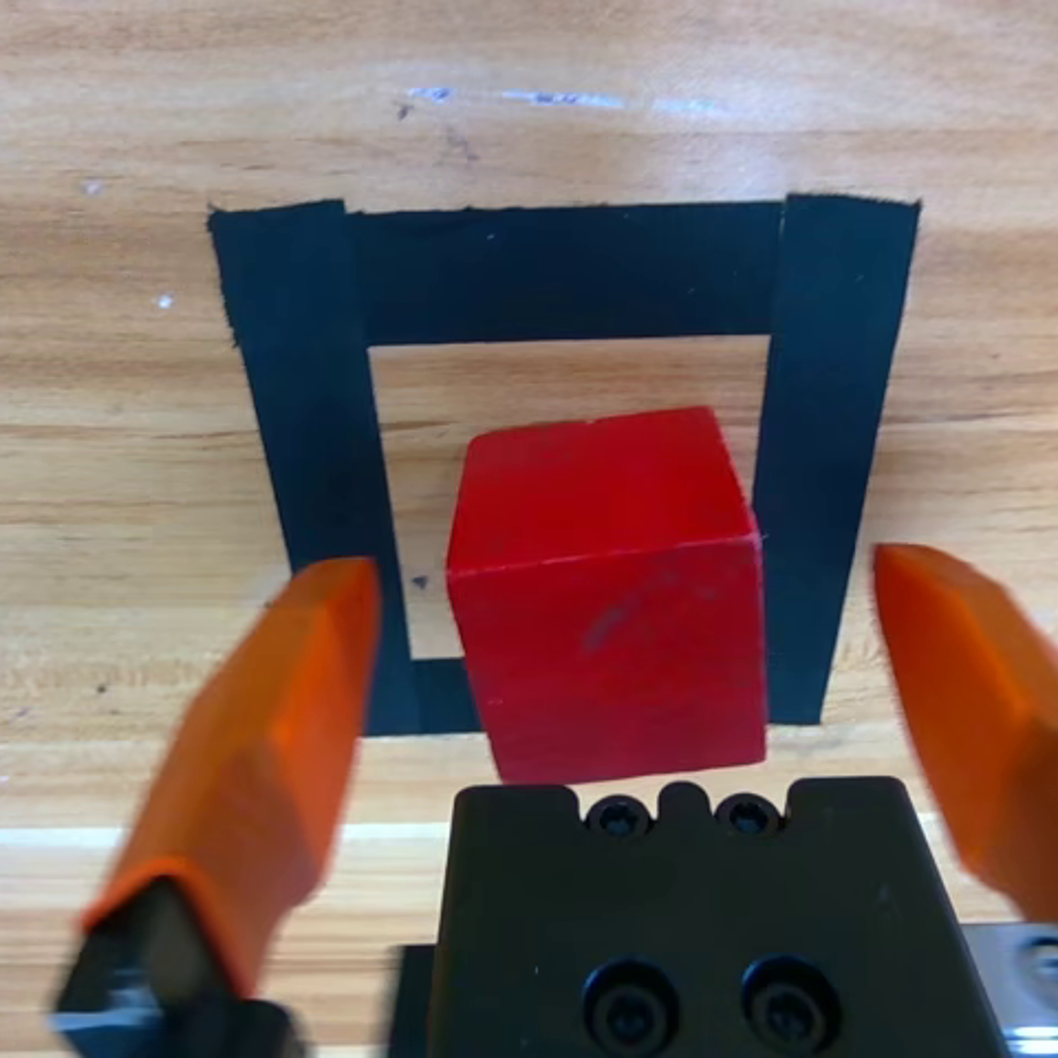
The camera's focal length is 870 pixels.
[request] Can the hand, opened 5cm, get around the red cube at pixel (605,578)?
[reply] Yes
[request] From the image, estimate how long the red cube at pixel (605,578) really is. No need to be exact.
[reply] 5cm
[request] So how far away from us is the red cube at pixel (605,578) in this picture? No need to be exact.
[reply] 11cm
